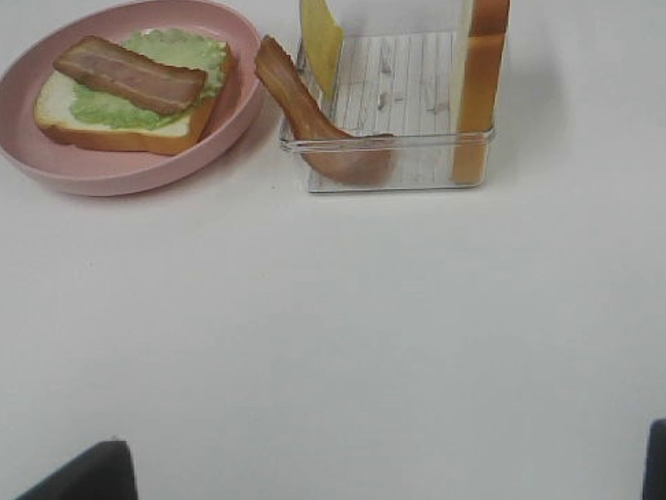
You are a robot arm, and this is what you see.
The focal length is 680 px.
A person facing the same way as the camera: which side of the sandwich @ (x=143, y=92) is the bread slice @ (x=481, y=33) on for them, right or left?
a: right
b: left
a
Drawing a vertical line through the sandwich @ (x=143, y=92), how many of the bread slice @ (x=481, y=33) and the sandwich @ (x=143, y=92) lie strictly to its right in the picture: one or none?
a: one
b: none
a
